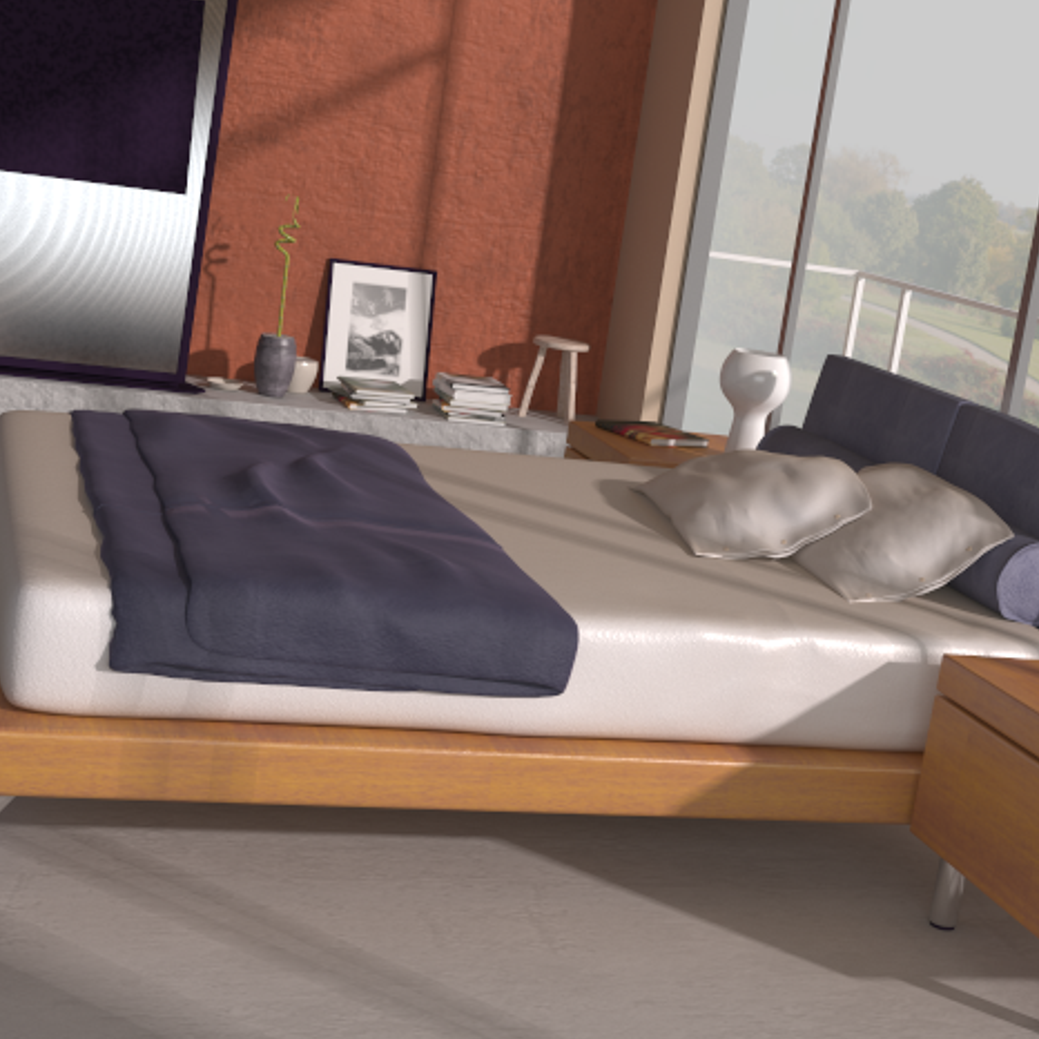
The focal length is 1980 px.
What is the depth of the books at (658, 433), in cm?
635.6
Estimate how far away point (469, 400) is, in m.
8.16
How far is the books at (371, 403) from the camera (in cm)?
808.4
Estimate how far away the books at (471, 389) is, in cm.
817.3
